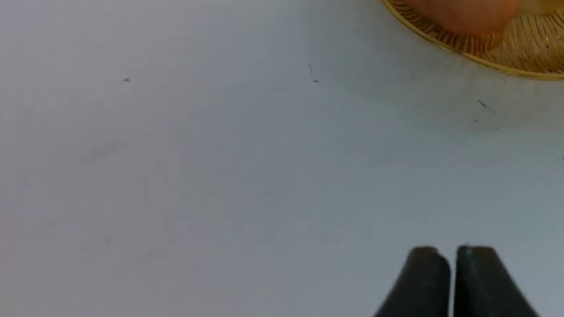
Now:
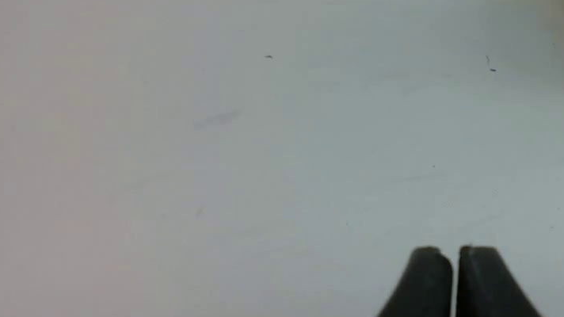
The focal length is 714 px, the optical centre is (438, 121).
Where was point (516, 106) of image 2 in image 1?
[333, 116]
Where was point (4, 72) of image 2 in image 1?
out of view
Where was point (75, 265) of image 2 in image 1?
[24, 299]
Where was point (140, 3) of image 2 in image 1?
out of view
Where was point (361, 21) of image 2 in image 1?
[199, 31]
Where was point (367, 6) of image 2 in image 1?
[201, 13]
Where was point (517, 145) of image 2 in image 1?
[336, 155]
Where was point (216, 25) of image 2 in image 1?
[70, 47]
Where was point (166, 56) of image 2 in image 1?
[35, 87]
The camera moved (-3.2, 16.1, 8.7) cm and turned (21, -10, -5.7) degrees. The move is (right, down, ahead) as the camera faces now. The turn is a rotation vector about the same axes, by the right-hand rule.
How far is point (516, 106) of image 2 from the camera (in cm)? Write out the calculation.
Same point in image 1: (333, 116)
Lens distortion: small
With the camera's turn undone = (333, 116) rotated by (-21, 10, 5.7) degrees = (444, 383)
Disparity in y = 383 - 106 = 277 px
Pixels from centre = 383 - 121 = 262 px
Depth = (focal length × move down - pixels from centre × move ahead) / disparity = (714 × 16.1 - 262 × 8.7) / 277 = (11495.4 - 2279.4) / 277 = 9216 / 277 = 33.3 cm
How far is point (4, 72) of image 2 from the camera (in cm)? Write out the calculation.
Same point in image 1: out of view, so can't triangulate
Depth by eye ≈ 37.5 cm
